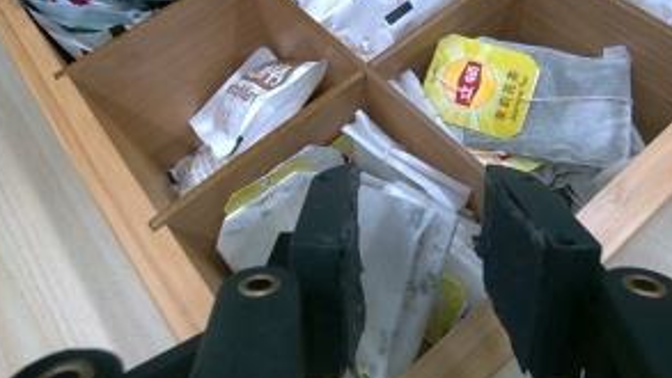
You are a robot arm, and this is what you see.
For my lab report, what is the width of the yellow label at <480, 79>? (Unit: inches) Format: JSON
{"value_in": 1.2}
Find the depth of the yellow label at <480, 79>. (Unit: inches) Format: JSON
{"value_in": 6.0}
